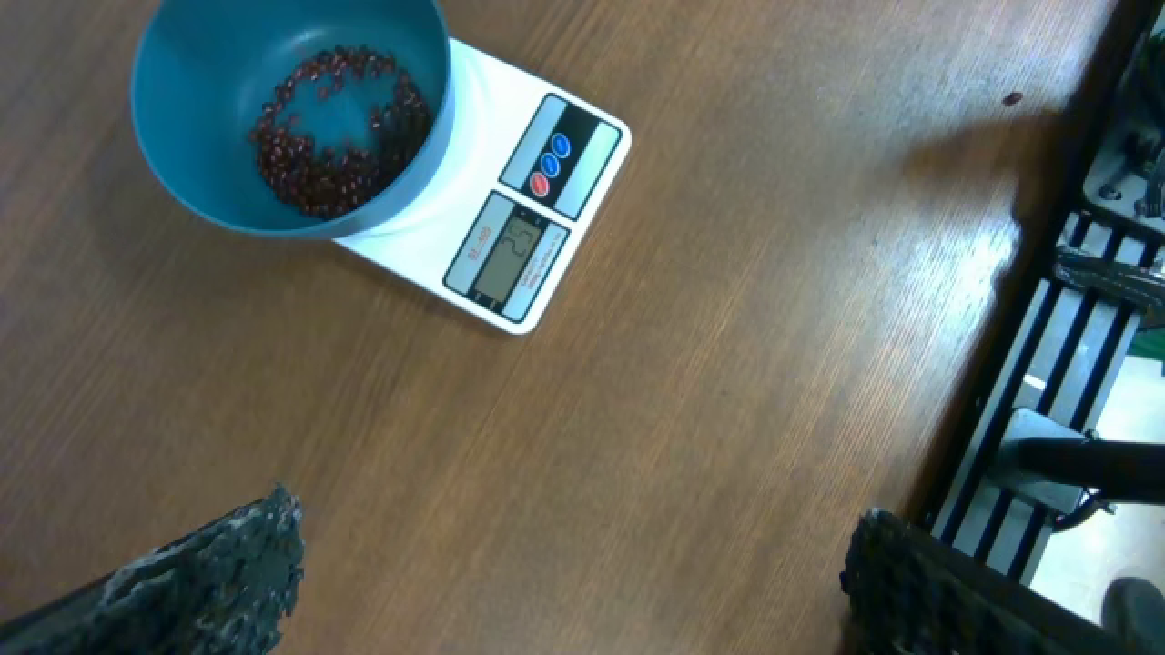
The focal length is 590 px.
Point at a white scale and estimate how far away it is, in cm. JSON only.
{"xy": [479, 242], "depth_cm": 36.5}
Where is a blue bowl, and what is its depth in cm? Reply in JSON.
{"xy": [224, 48], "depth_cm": 33.8}
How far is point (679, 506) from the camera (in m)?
0.360
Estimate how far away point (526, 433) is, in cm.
36.9
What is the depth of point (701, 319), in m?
0.375
